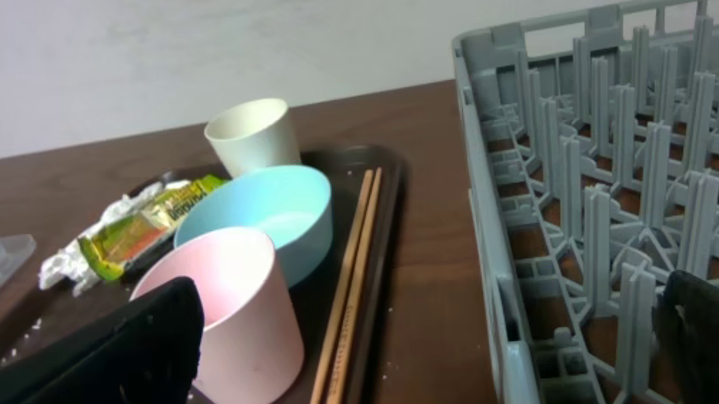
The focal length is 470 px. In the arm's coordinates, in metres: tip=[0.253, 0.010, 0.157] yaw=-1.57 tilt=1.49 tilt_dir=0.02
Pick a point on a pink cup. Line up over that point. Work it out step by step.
Pink cup: at (252, 353)
Spot straight below the gripper: below the image
Offset right in the image ≈ -0.108 m
Offset up in the image ≈ 0.082 m
Image right, in the arm's axes = (cos(yaw), sin(yaw)) = (cos(-1.57), sin(-1.57)) = (0.001, -1.000)
Image up, in the arm's axes = (-sin(yaw), cos(yaw)) = (1.000, 0.001)
Move = offset right · image right + offset up · image up = -0.108 · (0.001, -1.000) + 0.082 · (1.000, 0.001) = (0.082, 0.108) m
Goal = tip + move = (0.253, 0.010) + (0.082, 0.108) = (0.335, 0.118) m
Distance to move = √(0.082² + 0.108²) = 0.136 m
Lined up already (within 0.02 m)? 0.136 ≥ 0.02, so no
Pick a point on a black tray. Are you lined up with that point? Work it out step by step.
Black tray: at (345, 163)
Spot straight below the gripper: below the image
Offset right in the image ≈ -0.115 m
Offset up in the image ≈ 0.340 m
Image right, in the arm's axes = (cos(yaw), sin(yaw)) = (cos(-1.57), sin(-1.57)) = (0.001, -1.000)
Image up, in the arm's axes = (-sin(yaw), cos(yaw)) = (1.000, 0.001)
Move = offset right · image right + offset up · image up = -0.115 · (0.001, -1.000) + 0.340 · (1.000, 0.001) = (0.340, 0.115) m
Goal = tip + move = (0.253, 0.010) + (0.340, 0.115) = (0.593, 0.125) m
Distance to move = √(0.340² + 0.115²) = 0.359 m
Lined up (within 0.02 m)? 0.359 ≥ 0.02, so no
